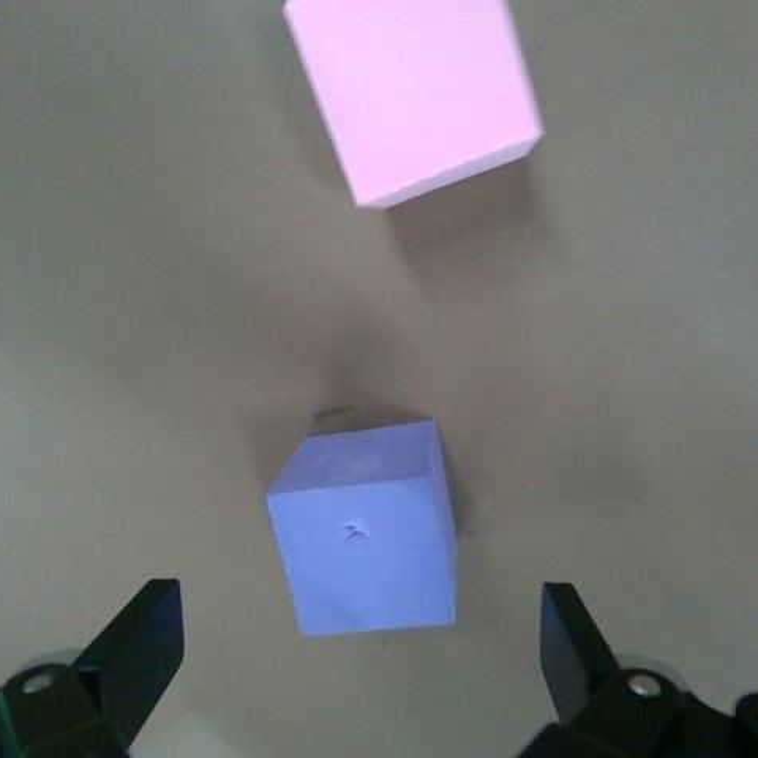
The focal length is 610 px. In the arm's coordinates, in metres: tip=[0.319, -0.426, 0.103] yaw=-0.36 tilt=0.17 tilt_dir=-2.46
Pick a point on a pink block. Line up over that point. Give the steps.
Pink block: at (411, 95)
Spot straight below the gripper: (382, 531)
Error right in the picture ≈ 0.013 m
Error up in the picture ≈ 0.139 m
Picture right, in the arm's axes = (cos(yaw), sin(yaw)) = (cos(-0.36), sin(-0.36)) = (0.936, -0.352)
Picture up, in the arm's axes = (-sin(yaw), cos(yaw)) = (0.352, 0.936)
Move = error right · picture right + error up · picture up = 0.013 · (0.936, -0.352) + 0.139 · (0.352, 0.936) = (0.061, 0.126) m
Target = tip + move = (0.319, -0.426) + (0.061, 0.126) = (0.380, -0.300) m
Distance to move = √(0.061² + 0.126²) = 0.140 m
Lined up to begin with (within 0.02 m)? 0.140 ≥ 0.02, so no
